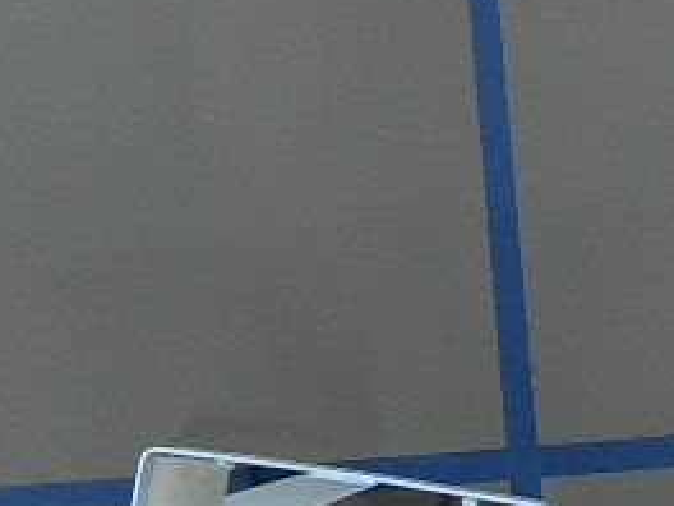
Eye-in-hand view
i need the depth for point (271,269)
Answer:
I'd estimate 39.2 centimeters.
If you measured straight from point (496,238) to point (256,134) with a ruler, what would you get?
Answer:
The distance is about 8.8 centimeters.
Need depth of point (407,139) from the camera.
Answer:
Approximately 38.8 centimeters.
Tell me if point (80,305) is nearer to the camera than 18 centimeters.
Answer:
Nope.
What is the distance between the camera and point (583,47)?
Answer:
Approximately 37.9 centimeters.
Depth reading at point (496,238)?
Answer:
The camera is 37.8 centimeters from point (496,238).
